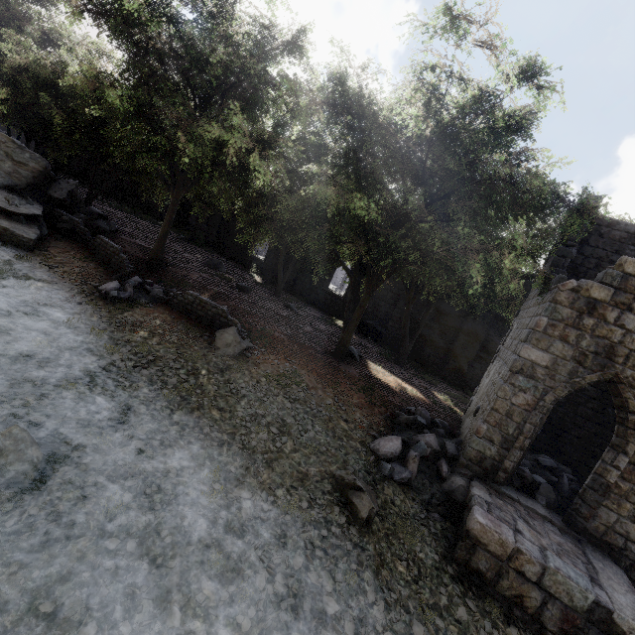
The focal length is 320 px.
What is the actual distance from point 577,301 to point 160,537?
10.7 meters

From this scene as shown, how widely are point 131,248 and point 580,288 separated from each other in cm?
1829

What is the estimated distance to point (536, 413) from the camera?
849 cm

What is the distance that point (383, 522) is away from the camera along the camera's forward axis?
24.4 ft

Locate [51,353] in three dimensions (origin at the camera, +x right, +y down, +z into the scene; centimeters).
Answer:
(-694, 94, 827)

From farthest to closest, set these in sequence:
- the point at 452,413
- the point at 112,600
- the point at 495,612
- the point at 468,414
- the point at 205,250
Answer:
the point at 205,250 → the point at 452,413 → the point at 468,414 → the point at 495,612 → the point at 112,600

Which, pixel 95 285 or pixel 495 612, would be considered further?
pixel 95 285

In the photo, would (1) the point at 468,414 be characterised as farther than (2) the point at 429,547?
Yes

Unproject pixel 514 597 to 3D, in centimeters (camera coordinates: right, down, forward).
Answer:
(413, 588, 666)

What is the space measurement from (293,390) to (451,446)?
5.26 meters

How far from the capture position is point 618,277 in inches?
307

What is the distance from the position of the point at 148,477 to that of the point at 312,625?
3886 mm

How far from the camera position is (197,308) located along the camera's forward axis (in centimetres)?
1218

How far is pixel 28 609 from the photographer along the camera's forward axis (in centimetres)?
416

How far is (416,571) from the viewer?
6691 mm

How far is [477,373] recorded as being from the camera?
21578 mm

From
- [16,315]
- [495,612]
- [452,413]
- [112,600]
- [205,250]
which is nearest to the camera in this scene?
[112,600]

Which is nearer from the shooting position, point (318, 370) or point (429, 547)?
point (429, 547)

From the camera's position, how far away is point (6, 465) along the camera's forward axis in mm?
5332

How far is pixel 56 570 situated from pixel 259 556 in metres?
3.05

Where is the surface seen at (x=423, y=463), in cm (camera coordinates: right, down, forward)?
(309, 428, 929)

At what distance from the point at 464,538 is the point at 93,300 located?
13.1 metres

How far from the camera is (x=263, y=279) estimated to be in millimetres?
26438
